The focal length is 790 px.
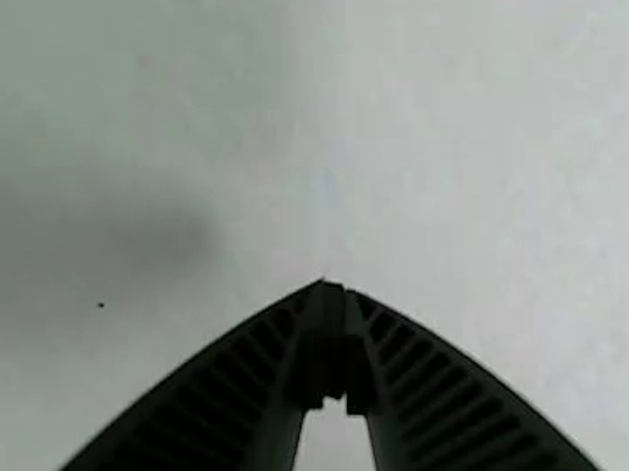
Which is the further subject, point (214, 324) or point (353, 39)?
point (214, 324)

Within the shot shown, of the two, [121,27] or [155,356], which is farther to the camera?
[155,356]

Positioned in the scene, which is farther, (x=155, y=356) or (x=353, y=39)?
(x=155, y=356)

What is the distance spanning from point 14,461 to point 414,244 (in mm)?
98

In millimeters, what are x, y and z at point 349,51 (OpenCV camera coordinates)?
(6, -31, 130)

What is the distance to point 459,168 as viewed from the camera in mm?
139

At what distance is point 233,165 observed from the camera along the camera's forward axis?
0.463 feet

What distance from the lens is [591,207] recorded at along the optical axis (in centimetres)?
14.1

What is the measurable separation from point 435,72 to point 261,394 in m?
0.061

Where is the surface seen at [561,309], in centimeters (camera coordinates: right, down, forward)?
(4.8, 1.4, 15.2)

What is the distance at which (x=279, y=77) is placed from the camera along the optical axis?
0.133 metres

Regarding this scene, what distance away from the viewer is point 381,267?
0.490ft

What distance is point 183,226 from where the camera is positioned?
0.148 metres

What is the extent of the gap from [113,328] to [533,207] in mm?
84

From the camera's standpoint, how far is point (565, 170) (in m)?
0.138

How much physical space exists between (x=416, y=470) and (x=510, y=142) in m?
0.066

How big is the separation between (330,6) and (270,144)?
0.087ft

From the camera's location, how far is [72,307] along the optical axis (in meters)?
0.157

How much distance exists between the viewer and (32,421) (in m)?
0.171

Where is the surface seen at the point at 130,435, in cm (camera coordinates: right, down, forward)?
(-2.1, 2.3, 9.7)
